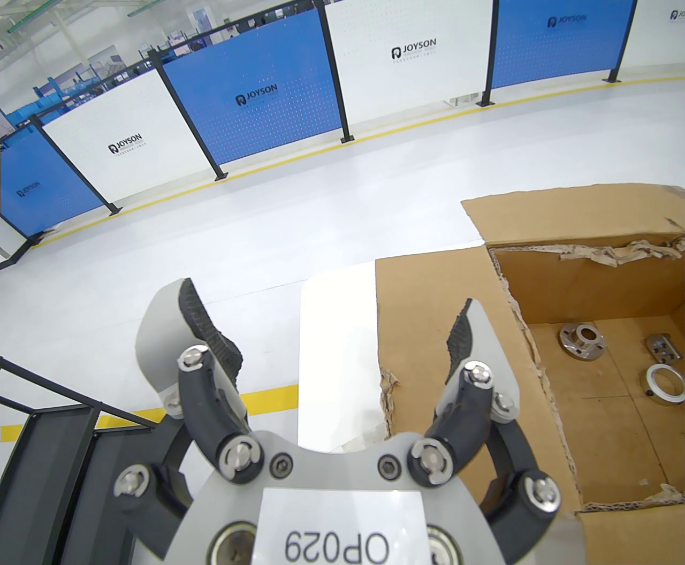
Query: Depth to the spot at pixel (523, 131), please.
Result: Roughly 204.9 cm from the viewpoint.
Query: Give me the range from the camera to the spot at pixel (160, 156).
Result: It's about 258.7 cm away.
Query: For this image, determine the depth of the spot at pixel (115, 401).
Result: Roughly 125.6 cm from the viewpoint.
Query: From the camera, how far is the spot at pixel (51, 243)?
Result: The depth is 276.6 cm.
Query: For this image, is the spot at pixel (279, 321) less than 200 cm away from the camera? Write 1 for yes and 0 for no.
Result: 1
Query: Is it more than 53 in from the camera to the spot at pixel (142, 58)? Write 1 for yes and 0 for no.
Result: 1
